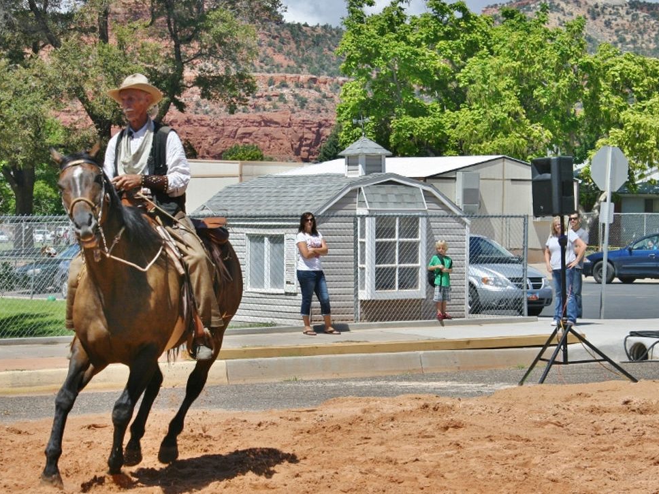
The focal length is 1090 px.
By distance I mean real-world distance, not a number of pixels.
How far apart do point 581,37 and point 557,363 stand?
3998cm

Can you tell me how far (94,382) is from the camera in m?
13.7

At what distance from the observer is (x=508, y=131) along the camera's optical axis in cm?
5016

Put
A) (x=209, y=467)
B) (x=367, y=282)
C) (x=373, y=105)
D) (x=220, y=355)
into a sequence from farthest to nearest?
(x=373, y=105), (x=367, y=282), (x=220, y=355), (x=209, y=467)

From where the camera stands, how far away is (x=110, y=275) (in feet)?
23.7

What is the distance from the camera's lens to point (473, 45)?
58173 millimetres

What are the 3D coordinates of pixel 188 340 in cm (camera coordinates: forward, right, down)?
(812, -105, 69)

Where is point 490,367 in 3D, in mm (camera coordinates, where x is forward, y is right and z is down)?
(15896, 2346, 1761)

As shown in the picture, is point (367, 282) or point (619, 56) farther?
point (619, 56)

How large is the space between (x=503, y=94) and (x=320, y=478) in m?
43.8

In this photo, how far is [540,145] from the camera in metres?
49.9

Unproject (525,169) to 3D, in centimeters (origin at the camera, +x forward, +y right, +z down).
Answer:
(4208, 755, -298)

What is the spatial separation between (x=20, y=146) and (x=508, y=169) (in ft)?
71.8

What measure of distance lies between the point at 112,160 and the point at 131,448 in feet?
7.41

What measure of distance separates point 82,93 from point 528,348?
37.3 m

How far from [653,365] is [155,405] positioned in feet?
22.9

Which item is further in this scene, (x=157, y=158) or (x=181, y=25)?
(x=181, y=25)

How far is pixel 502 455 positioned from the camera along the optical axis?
819 centimetres

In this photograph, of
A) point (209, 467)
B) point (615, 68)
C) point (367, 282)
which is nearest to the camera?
point (209, 467)

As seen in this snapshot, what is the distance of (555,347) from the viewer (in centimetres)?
1648

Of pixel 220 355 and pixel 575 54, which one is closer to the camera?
pixel 220 355

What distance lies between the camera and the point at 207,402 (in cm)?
1223

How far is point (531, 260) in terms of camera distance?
42138mm
